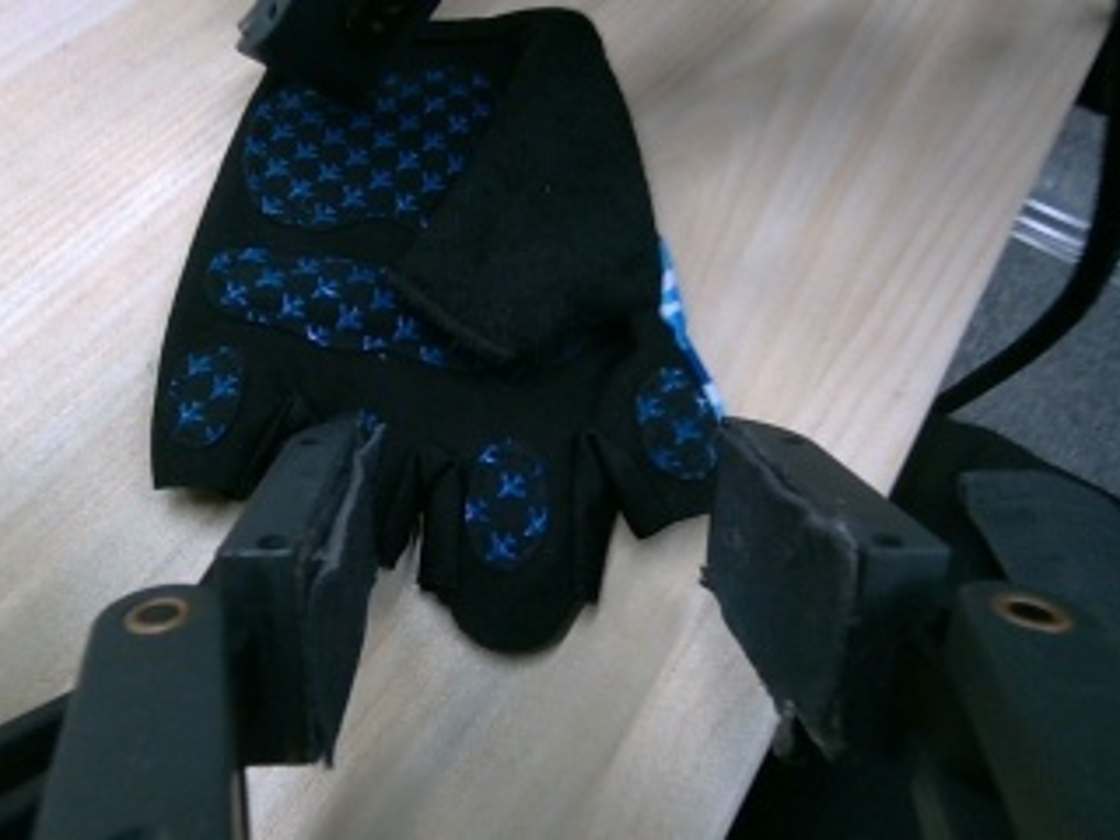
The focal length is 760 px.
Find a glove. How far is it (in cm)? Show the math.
Position in the image: (418, 285)
Endpoints: (156, 432), (659, 284)
Size in pixels = sqrt((659 - 156)^2 + (432 - 284)^2) = 524 px
Actual size: about 8.5 cm
Distance from the camera = focal length * actual size / size in pixels = 760 * 8.5 / 524 = 12.3 cm
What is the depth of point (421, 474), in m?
0.114
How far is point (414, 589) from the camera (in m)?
0.112
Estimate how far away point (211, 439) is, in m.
0.112
